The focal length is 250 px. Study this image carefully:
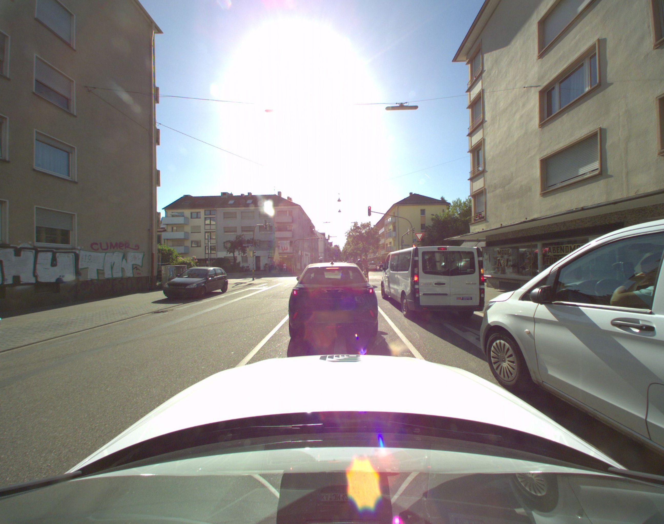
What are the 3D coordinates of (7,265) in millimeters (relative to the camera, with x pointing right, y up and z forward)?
(-10848, -168, 8182)

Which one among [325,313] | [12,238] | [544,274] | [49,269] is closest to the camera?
[544,274]

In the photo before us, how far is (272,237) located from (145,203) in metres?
33.2

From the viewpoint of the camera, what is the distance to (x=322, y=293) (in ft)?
15.2

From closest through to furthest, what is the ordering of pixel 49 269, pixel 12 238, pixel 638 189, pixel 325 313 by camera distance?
1. pixel 325 313
2. pixel 638 189
3. pixel 12 238
4. pixel 49 269

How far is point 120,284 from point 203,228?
39.0 metres

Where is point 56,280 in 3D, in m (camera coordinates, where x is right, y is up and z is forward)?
(-10.84, -0.75, 9.62)

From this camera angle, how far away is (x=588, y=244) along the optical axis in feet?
7.30

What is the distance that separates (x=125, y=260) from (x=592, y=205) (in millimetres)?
18862

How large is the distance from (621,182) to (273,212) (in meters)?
45.4

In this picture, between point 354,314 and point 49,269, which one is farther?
point 49,269

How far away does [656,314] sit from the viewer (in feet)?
5.33

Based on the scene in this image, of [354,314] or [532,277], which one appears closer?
[532,277]

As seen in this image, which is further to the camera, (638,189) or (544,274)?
(638,189)

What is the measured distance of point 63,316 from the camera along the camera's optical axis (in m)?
7.59

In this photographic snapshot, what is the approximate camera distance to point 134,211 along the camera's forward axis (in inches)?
524

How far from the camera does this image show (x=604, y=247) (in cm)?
210

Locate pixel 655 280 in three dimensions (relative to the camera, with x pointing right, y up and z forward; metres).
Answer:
(2.13, -0.13, 1.66)

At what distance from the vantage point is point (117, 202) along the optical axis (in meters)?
12.3

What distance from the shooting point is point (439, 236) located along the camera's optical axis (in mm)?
39965

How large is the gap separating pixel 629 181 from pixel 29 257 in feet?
63.4

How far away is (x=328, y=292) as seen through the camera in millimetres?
4644

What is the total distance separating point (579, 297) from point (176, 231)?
56634 millimetres
